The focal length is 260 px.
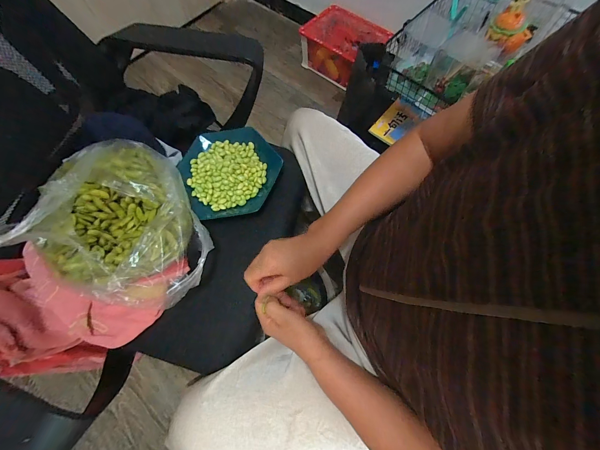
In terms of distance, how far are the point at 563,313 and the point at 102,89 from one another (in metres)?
0.697

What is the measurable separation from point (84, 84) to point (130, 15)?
0.945 m

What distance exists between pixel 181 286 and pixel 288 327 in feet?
0.553

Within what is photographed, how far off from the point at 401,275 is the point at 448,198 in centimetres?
9.5

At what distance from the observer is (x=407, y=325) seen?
254mm

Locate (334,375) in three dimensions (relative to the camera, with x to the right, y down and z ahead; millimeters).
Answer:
(45, 198, 341)

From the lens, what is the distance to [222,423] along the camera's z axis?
1.107 ft

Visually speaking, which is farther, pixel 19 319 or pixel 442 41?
pixel 442 41

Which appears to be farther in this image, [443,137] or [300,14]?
[300,14]

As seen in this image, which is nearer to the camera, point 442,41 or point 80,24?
point 442,41

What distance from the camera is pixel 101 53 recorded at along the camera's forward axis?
45.0 centimetres

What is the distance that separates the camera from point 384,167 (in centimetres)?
37.2

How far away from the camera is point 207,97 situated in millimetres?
1133

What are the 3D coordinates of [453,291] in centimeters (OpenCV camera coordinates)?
(12.4, 5.4, 20.9)

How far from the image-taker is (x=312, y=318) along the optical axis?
473 mm

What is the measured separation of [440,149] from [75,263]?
0.552m

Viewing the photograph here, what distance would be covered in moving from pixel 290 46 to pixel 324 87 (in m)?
0.283

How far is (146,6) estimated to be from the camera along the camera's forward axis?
3.627 ft

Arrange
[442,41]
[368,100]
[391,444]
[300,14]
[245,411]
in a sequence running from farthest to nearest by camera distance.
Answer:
[300,14] > [368,100] > [442,41] > [245,411] > [391,444]

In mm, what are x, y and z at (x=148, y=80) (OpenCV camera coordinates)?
(-669, -639, 1150)

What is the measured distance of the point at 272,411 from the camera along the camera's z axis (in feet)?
1.135

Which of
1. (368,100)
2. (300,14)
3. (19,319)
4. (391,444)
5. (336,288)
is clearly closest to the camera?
(391,444)

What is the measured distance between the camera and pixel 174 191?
445 millimetres
